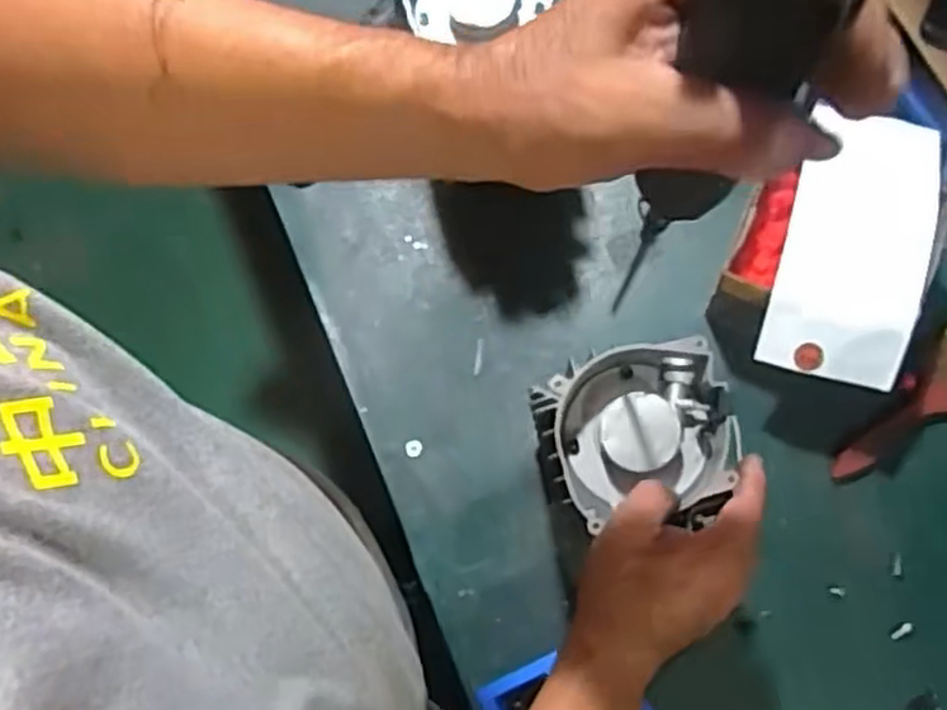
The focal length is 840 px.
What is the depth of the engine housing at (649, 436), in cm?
54.4
